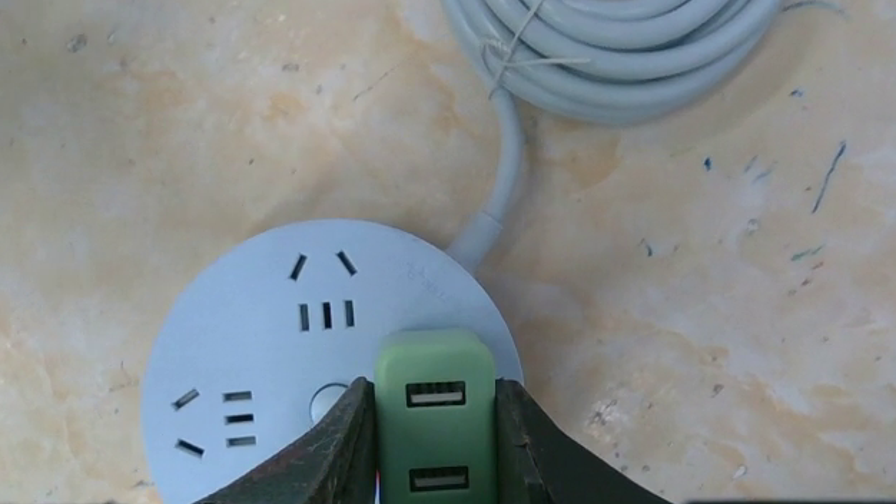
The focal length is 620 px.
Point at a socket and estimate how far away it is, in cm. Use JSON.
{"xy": [281, 320], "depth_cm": 17.4}
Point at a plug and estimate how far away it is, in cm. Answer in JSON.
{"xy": [432, 383], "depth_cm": 13.0}
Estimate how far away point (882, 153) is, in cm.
19.9
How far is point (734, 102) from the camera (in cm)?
20.3
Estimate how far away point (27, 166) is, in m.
0.238
